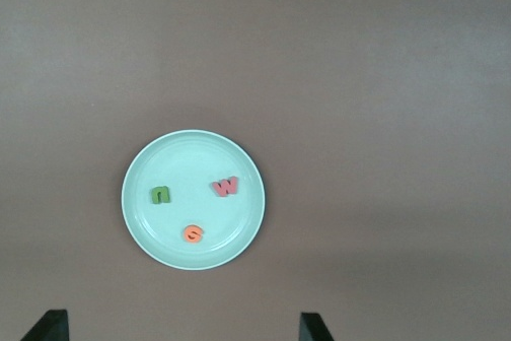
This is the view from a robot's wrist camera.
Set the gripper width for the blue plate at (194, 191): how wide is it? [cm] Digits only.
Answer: 19.8
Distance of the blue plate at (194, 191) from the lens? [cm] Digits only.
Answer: 56.1
